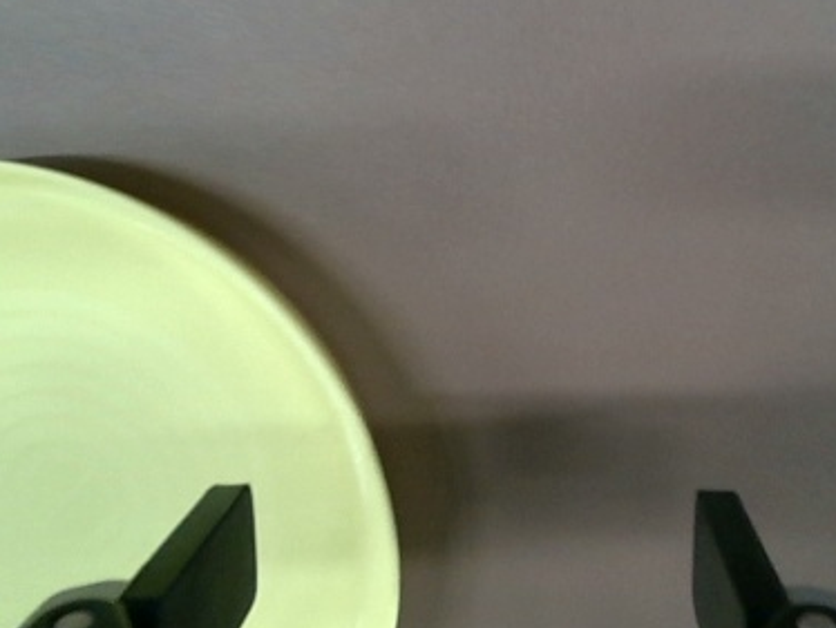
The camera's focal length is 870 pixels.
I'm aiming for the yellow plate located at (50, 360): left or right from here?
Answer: left
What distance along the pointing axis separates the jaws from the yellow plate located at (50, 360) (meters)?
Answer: 0.05 meters
